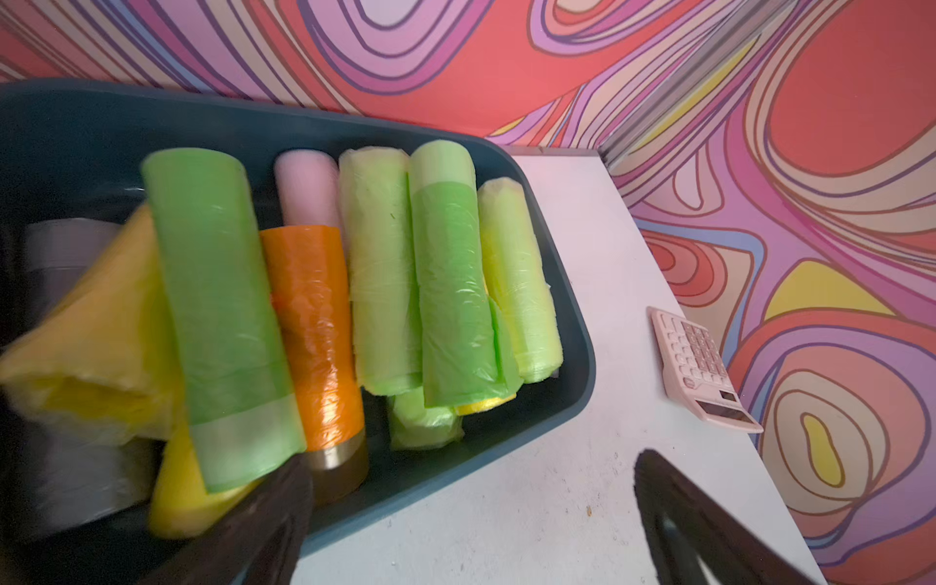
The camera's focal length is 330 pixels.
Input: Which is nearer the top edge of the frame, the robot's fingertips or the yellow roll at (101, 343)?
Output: The yellow roll at (101, 343)
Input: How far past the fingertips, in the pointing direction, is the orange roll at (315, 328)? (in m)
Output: 0.094 metres
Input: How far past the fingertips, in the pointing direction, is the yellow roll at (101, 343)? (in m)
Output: 0.048 metres
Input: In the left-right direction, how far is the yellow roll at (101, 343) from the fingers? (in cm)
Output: Left by 15.1 centimetres
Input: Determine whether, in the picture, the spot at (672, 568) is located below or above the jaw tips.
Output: Below
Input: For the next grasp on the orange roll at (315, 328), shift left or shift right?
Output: Left
